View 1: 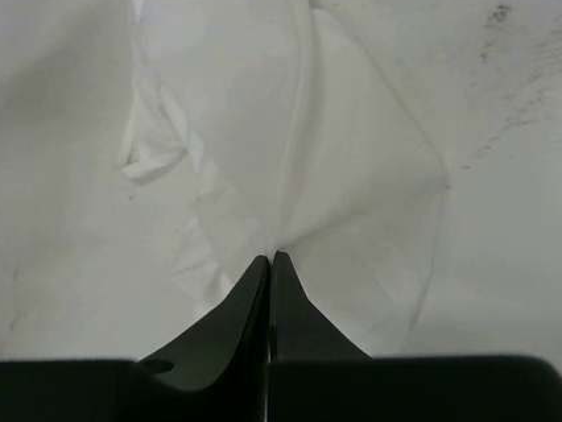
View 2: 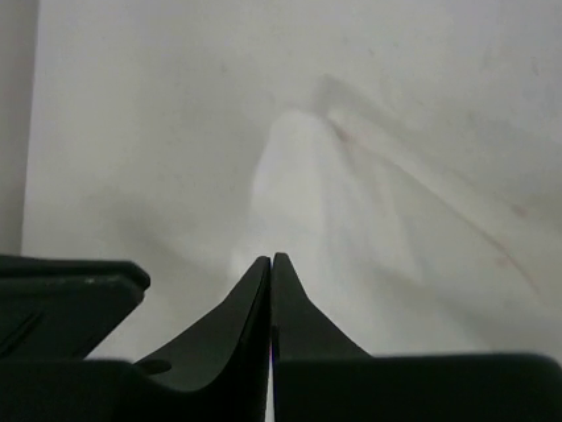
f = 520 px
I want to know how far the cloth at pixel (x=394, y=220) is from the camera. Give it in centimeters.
Around 22.8 centimeters.
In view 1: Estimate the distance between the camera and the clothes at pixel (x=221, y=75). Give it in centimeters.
The camera is 32.5 centimeters from the clothes at pixel (x=221, y=75).
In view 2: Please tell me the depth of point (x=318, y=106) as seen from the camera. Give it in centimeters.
The camera is 26.3 centimeters from point (x=318, y=106).
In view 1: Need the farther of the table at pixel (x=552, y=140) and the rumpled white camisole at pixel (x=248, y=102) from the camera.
The rumpled white camisole lies farther out.
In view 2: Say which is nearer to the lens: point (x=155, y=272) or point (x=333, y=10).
Point (x=333, y=10) is nearer the lens.
